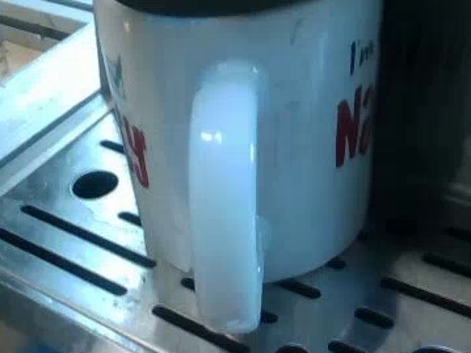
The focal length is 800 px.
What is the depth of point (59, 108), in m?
0.372
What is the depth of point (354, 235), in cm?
26.7
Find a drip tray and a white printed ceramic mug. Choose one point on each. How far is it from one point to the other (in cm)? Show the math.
Drip tray: pixel (32, 285), depth ≈ 27.6 cm
White printed ceramic mug: pixel (238, 42), depth ≈ 19.9 cm
Difference in the image plane ≈ 8.7 cm
Depth difference = 27.6 − 19.9 = 7.7 cm
Total distance = √(difference in the image plane² + depth difference²) = √(8.7² + 7.7²) = 11.6 cm
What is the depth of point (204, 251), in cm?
19.5
